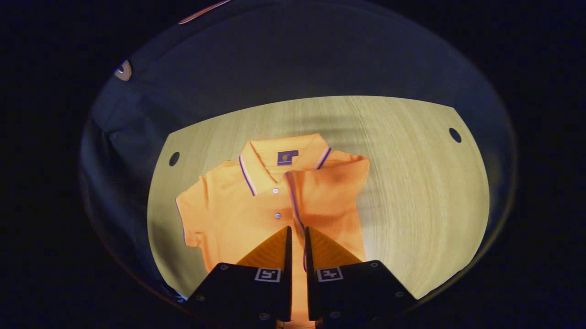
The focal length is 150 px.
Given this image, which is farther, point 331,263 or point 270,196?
point 270,196

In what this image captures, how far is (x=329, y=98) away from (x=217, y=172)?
33.1cm

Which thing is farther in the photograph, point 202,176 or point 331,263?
point 202,176

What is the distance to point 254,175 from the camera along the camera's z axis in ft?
0.848

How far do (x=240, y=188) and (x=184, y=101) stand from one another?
331 mm

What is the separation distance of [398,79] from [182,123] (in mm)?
647

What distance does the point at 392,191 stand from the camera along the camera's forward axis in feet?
0.677

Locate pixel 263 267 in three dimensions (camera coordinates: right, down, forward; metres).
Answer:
(-0.019, 0.070, 0.069)

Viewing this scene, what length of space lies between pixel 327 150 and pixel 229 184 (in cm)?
19.8

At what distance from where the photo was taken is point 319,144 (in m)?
0.262

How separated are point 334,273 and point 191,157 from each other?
0.404 metres

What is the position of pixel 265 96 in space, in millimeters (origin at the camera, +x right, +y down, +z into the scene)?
(-71, -205, 322)

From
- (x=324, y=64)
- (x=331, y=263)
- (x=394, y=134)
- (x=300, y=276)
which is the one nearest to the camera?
(x=331, y=263)

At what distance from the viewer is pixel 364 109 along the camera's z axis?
0.952 ft

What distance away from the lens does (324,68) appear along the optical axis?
232 millimetres

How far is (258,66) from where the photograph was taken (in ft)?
0.741

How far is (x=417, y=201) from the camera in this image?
0.186m

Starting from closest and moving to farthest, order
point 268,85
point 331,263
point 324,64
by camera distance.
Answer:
1. point 331,263
2. point 324,64
3. point 268,85

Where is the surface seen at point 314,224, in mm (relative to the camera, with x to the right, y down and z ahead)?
(32, 96, 207)

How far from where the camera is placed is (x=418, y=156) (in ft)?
0.717

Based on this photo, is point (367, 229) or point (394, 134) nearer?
point (367, 229)

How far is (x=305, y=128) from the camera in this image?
0.295 m

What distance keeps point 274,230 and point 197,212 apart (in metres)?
0.174
